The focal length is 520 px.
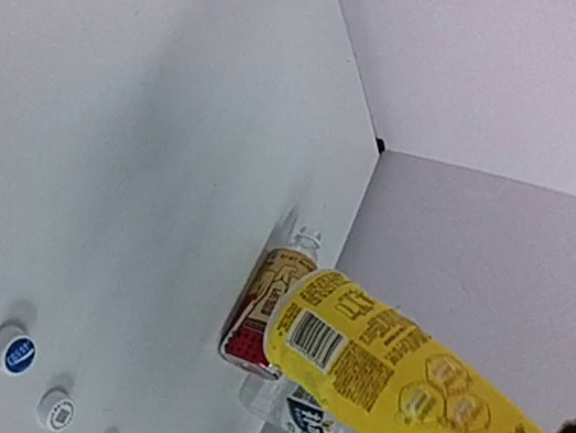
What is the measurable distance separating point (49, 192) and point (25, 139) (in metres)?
0.041

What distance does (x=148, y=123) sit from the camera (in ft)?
1.236

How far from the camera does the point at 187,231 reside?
453 millimetres

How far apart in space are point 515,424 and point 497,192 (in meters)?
0.729

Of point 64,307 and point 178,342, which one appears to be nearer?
point 64,307

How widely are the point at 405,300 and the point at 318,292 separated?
0.598 meters

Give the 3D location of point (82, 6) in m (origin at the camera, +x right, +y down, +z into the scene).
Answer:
(-0.126, -0.137, 0.295)

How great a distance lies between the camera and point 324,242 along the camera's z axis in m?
0.765

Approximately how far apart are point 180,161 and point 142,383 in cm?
20.2

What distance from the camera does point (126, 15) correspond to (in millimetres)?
332

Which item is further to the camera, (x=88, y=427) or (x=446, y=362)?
(x=88, y=427)

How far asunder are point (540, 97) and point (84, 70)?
0.626 m

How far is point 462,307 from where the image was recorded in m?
0.793

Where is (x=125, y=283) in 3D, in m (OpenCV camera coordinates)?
(-0.128, 0.052, 0.392)

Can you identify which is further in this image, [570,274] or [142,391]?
[570,274]

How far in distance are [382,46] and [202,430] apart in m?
0.583

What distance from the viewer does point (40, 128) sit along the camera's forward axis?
28.9 cm

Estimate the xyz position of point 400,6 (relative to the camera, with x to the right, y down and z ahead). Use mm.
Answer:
(157, -283, 656)

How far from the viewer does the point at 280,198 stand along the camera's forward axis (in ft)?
1.987

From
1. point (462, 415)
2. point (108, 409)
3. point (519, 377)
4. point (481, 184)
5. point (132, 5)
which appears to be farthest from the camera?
point (481, 184)

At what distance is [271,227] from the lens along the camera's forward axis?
0.597m

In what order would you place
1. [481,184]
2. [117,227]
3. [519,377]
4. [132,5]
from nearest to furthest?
[132,5] → [117,227] → [519,377] → [481,184]

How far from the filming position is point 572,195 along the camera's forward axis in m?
0.832
